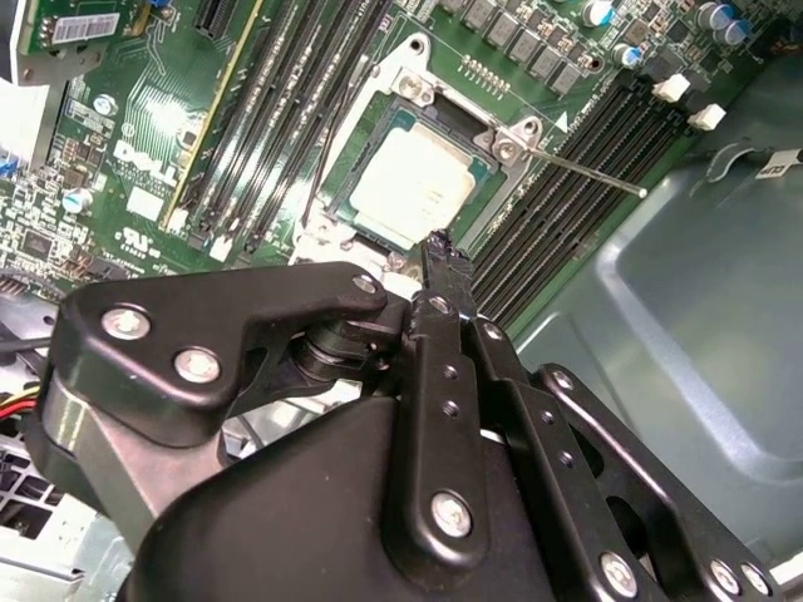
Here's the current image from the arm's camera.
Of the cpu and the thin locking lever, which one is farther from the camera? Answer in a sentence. Of the thin locking lever and the cpu, the one farther from the camera is the cpu.
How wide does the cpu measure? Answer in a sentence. Edge to edge, the cpu spans 4.2 centimeters.
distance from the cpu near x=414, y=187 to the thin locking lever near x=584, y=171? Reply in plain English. Straight-line distance, the cpu to the thin locking lever: 6.9 centimeters.
